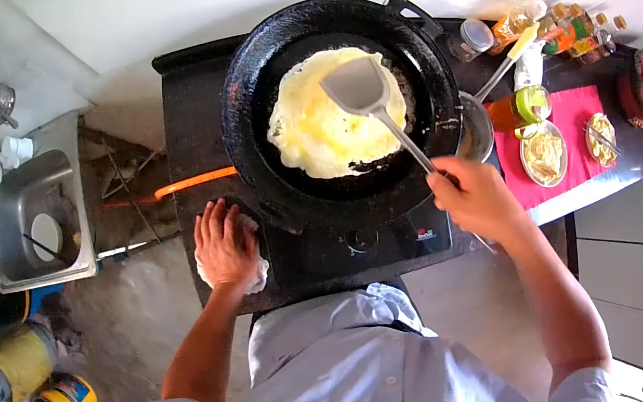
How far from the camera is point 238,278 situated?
545mm

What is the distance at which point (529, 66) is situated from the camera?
615 mm

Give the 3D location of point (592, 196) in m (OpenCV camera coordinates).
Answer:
(0.801, -0.009, 0.699)

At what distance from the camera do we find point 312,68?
1.575 feet

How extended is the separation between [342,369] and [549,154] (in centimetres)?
70.8

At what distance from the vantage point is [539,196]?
680mm

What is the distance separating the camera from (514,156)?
0.68m

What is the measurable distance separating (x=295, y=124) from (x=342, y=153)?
85 millimetres

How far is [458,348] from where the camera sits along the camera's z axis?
0.34 m

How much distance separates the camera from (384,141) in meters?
0.49

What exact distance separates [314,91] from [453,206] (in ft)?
0.91

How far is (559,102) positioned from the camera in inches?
27.52

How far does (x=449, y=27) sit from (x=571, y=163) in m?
0.52

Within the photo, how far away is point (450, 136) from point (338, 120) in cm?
18.1

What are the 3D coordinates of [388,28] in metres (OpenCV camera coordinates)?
(0.104, -0.287, 0.468)

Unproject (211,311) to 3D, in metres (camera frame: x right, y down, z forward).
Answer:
(-0.182, 0.175, 0.473)

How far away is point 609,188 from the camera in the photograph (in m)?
0.71

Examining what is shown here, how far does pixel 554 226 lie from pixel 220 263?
1.76 m
